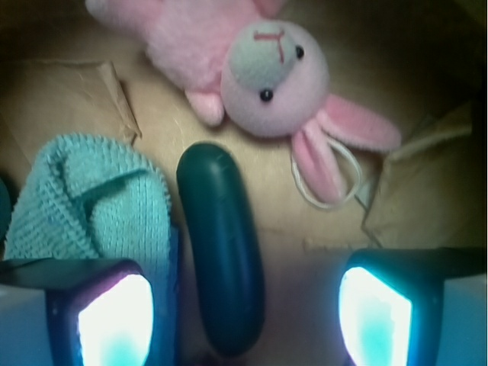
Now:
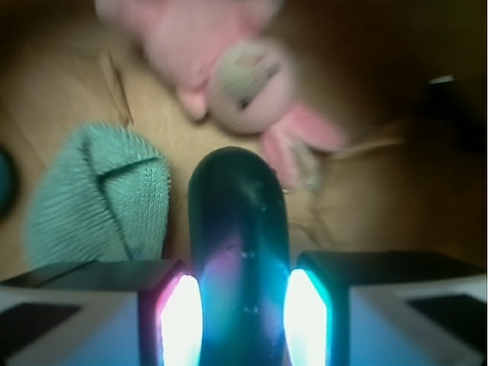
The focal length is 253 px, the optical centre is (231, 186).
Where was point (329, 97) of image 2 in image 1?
[369, 87]
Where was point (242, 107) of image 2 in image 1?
[262, 102]
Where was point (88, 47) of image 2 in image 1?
[91, 60]
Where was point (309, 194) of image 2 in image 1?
[358, 208]
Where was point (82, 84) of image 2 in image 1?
[86, 99]
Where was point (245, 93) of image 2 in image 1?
[264, 83]
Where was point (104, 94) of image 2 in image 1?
[109, 108]
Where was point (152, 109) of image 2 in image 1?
[162, 120]
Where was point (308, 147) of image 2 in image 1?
[350, 148]
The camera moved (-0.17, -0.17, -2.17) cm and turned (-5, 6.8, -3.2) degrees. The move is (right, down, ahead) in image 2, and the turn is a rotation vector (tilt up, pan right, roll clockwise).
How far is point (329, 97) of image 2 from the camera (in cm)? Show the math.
In image 1: (369, 87)
Lens distortion: too large to triangulate
Estimated depth ≈ 12.5 cm
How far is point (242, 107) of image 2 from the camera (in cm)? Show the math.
In image 1: (262, 102)
Lens distortion: small
With the camera's turn undone = (262, 102) rotated by (5, -6.8, 3.2) degrees = (238, 79)
Disparity in y = 79 - 107 = -28 px
Pixels from centre = 79 - 186 = -107 px
Depth = (focal length × move down - pixels from centre × move ahead) / disparity = (253 × (-0.17) - (-107) × (-2.17)) / (-28) = (-43.01 - 232.19) / (-28) = -275.2 / (-28) = 9.8 cm
